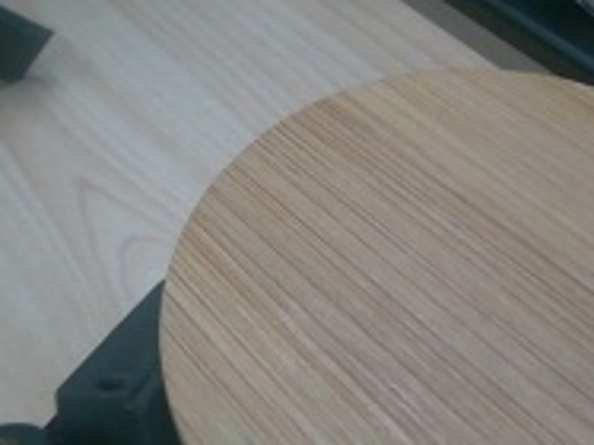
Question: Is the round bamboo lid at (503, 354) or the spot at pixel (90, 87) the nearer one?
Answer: the round bamboo lid at (503, 354)

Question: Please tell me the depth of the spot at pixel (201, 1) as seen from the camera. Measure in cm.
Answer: ~25.5 cm

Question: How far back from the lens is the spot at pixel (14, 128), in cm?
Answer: ~21.2 cm

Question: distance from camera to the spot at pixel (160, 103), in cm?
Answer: ~21.9 cm

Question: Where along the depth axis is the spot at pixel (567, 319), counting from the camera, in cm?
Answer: ~6.1 cm

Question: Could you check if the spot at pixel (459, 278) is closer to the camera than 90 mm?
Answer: yes

